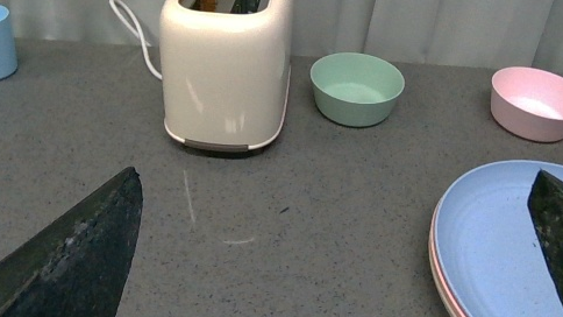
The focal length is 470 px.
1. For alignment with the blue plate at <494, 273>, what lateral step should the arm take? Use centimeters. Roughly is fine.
For the blue plate at <494, 273>: 17 centimeters to the right.
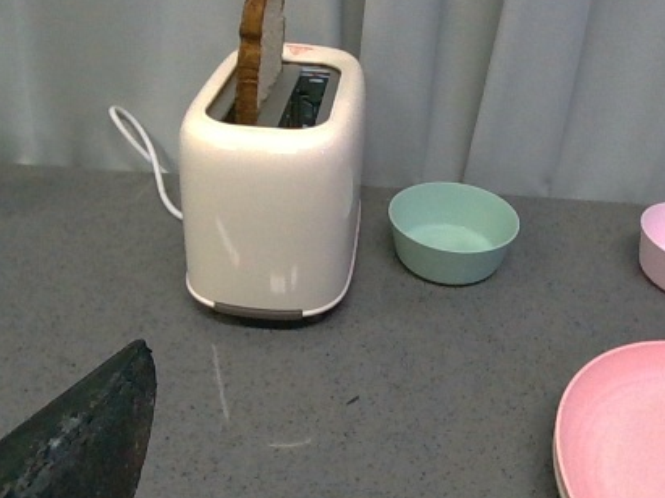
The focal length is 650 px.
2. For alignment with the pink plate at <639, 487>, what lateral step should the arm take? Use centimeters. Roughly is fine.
For the pink plate at <639, 487>: 16 centimeters to the right.
